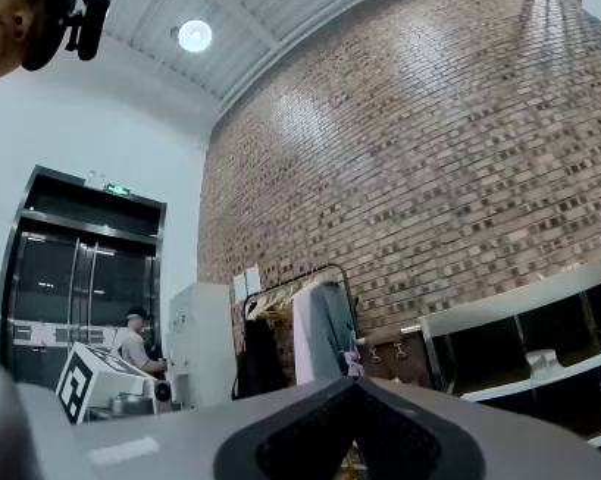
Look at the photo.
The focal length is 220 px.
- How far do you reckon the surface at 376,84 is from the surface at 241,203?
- 6.3 ft
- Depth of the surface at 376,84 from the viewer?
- 5.9 ft
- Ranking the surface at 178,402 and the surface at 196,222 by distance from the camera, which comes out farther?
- The surface at 196,222
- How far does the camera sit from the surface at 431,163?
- 4.1 ft
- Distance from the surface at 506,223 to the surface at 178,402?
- 11.4 ft
